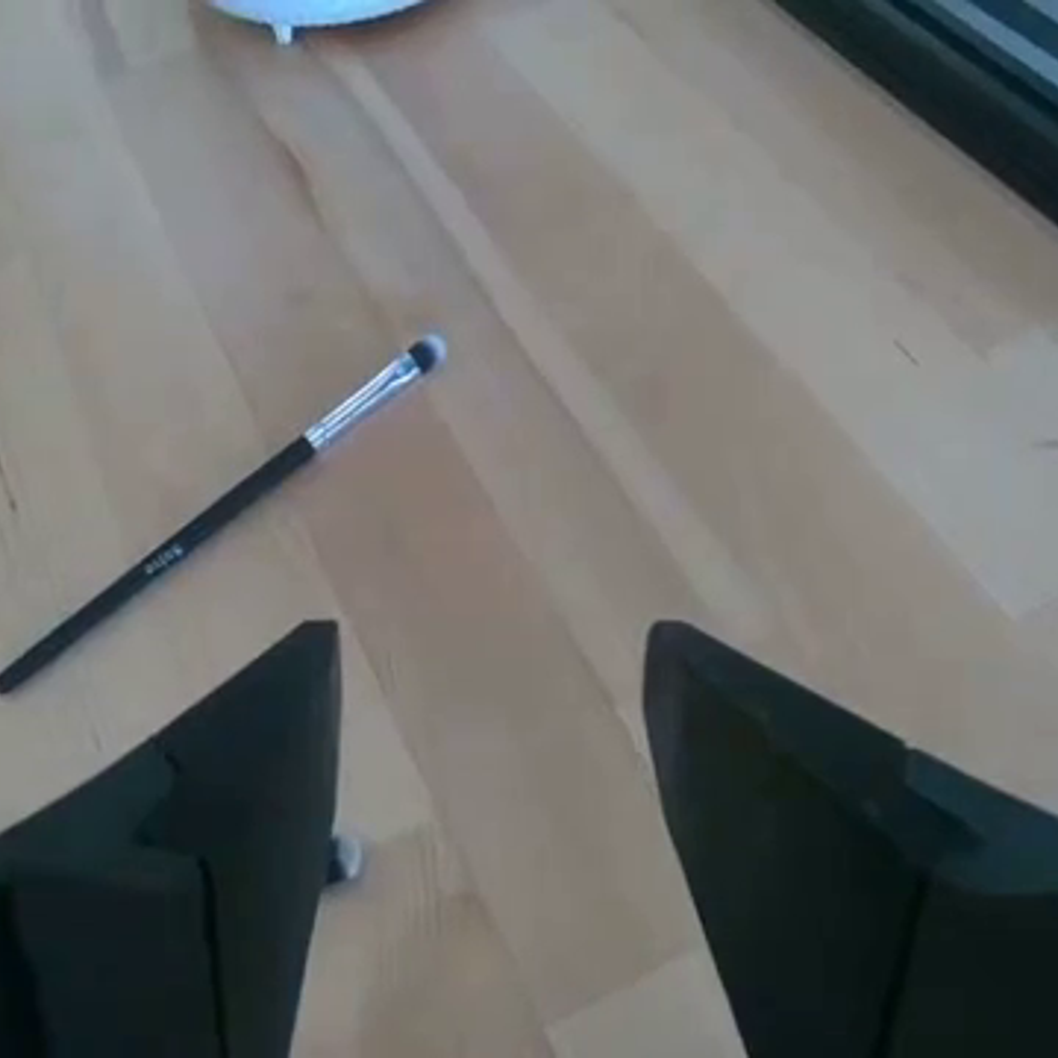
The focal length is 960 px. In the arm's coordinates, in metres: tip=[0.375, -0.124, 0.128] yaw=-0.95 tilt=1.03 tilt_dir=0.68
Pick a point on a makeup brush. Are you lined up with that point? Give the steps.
Makeup brush: pixel (421, 357)
Going straight down, the gripper lands at: (512, 961)
Error right in the picture ≈ -0.015 m
Error up in the picture ≈ 0.162 m
Picture right, in the arm's axes = (cos(yaw), sin(yaw)) = (cos(-0.95), sin(-0.95)) = (0.582, -0.813)
Picture up, in the arm's axes = (-sin(yaw), cos(yaw)) = (0.813, 0.582)
Move = error right × picture right + error up × picture up = -0.015 × (0.582, -0.813) + 0.162 × (0.813, 0.582) = (0.123, 0.106) m
Goal = tip + move = (0.375, -0.124) + (0.123, 0.106) = (0.498, -0.018) m
Distance to move = √(0.123² + 0.106²) = 0.162 m
Lined up (within 0.02 m)? 0.162 ≥ 0.02, so no
